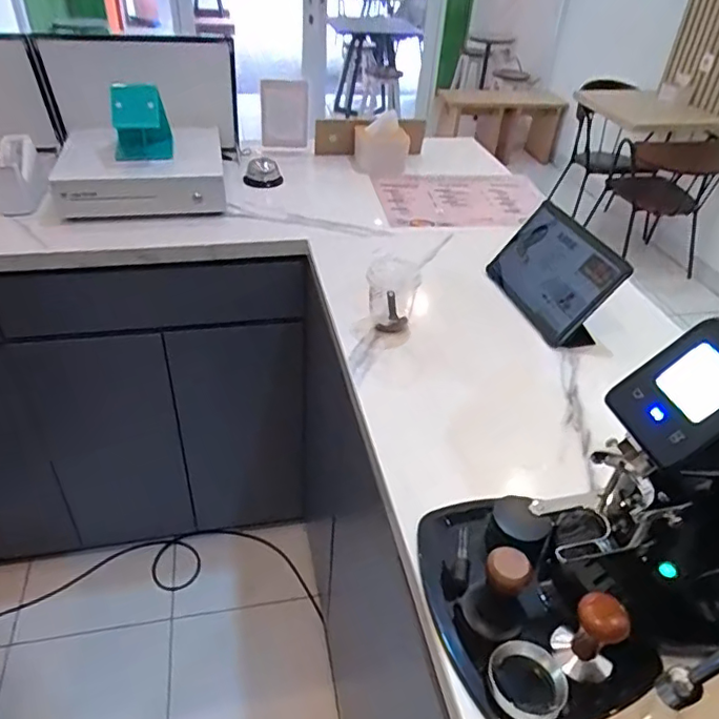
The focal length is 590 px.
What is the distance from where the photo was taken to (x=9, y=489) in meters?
1.410

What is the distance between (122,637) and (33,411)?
24.32 inches

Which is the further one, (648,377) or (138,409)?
(138,409)

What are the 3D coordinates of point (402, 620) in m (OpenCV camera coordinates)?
(0.105, 0.643, 1.458)

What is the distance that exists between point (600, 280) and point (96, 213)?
916 mm

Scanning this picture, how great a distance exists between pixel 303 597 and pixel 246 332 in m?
0.743

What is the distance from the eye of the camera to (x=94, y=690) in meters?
1.389

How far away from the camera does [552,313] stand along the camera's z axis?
3.191ft

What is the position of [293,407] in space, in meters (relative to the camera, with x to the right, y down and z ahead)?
(-0.164, 0.119, 1.475)

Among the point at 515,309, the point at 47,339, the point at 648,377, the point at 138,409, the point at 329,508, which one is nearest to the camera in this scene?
the point at 648,377

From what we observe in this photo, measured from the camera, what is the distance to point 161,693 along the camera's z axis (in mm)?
1398

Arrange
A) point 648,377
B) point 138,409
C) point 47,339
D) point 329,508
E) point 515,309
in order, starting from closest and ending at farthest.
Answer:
point 648,377, point 515,309, point 47,339, point 138,409, point 329,508

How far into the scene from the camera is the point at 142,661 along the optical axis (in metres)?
1.440

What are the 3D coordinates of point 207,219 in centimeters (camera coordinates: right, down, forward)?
(-31.6, -29.2, 123.3)

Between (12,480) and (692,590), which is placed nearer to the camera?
(692,590)

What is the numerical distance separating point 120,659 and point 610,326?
1.347 meters

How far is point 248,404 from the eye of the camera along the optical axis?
144.1 cm

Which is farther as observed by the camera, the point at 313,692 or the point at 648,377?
the point at 313,692

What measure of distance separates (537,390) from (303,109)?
103.8 cm

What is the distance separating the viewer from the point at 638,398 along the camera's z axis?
484 mm

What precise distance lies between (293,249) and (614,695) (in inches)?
35.15

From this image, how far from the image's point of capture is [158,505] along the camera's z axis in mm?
1584

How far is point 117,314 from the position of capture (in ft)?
3.865
